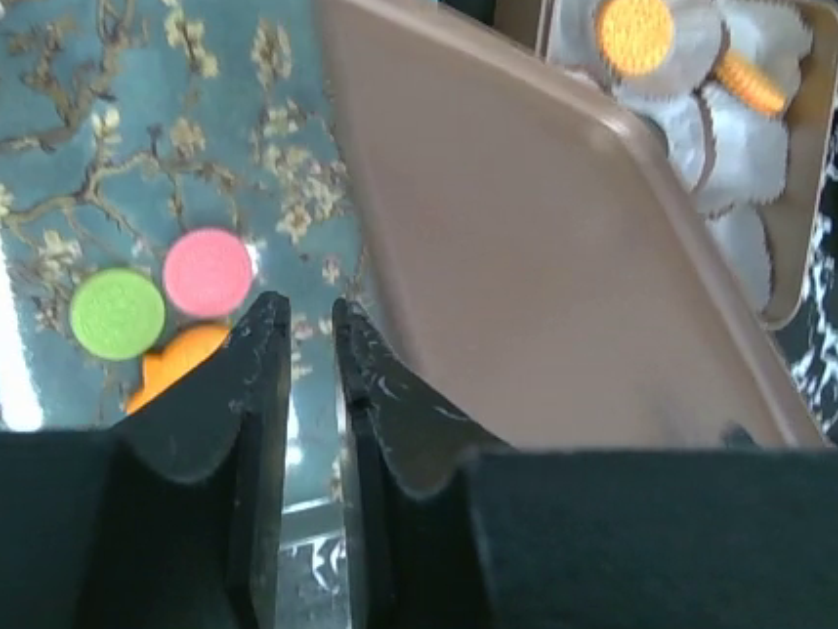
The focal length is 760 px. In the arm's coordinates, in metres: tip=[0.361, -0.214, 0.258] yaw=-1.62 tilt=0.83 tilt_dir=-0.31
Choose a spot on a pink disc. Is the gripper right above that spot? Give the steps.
Pink disc: pixel (208, 274)
Spot straight below the gripper: (187, 214)
Error right in the image ≈ 0.009 m
Error up in the image ≈ -0.030 m
Image right, in the arm's axes = (cos(yaw), sin(yaw)) = (cos(-1.62), sin(-1.62)) = (-0.049, -0.999)
Image up, in the arm's axes = (-sin(yaw), cos(yaw)) = (0.999, -0.049)
Move = error right × image right + error up × image up = 0.009 × (-0.049, -0.999) + (-0.030) × (0.999, -0.049) = (-0.030, -0.008) m
Goal = tip + move = (0.361, -0.214) + (-0.030, -0.008) = (0.331, -0.222) m
Length of the move = √((-0.030)² + (-0.008)²) = 0.031 m
Lined up (within 0.02 m)? 0.031 ≥ 0.02, so no
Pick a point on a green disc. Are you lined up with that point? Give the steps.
Green disc: pixel (116, 303)
Spot straight below the gripper: (187, 214)
Error right in the image ≈ -0.035 m
Error up in the image ≈ -0.042 m
Image right, in the arm's axes = (cos(yaw), sin(yaw)) = (cos(-1.62), sin(-1.62)) = (-0.049, -0.999)
Image up, in the arm's axes = (-sin(yaw), cos(yaw)) = (0.999, -0.049)
Move = error right × image right + error up × image up = -0.035 × (-0.049, -0.999) + (-0.042) × (0.999, -0.049) = (-0.040, 0.037) m
Goal = tip + move = (0.361, -0.214) + (-0.040, 0.037) = (0.321, -0.177) m
Length of the move = √((-0.040)² + 0.037²) = 0.054 m
Lined up (within 0.02 m)? 0.054 ≥ 0.02, so no
